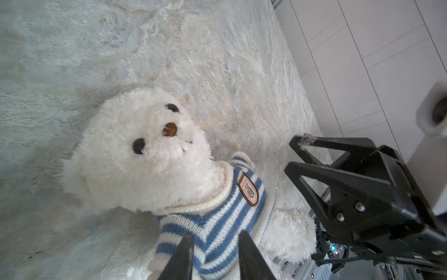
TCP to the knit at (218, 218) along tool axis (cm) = 4.6
